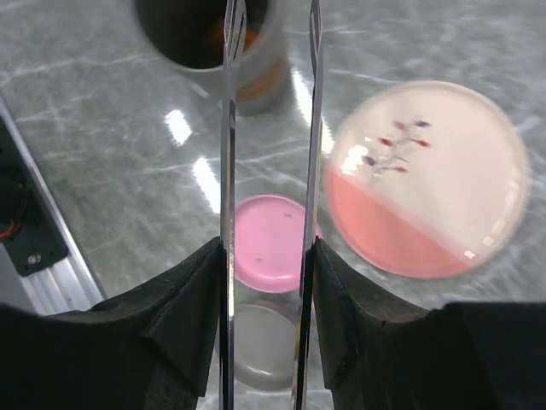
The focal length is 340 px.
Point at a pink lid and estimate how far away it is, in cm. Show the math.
Pixel: (268, 219)
Edges: (269, 195), (269, 292)
Apparent size = 292 − 195 = 97 px
True size ≈ 10.9 cm
Depth = focal length × true size ÷ apparent size = 340 × 10.9 ÷ 97 = 38.2 cm
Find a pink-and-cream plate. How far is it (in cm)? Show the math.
Pixel: (427, 174)
Edges: (326, 179), (528, 179)
Apparent size = 528 − 326 = 202 px
True size ≈ 21.0 cm
Depth = focal length × true size ÷ apparent size = 340 × 21.0 ÷ 202 = 35.3 cm
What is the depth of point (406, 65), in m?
0.364
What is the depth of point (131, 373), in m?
0.061
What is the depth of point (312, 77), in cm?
37.5
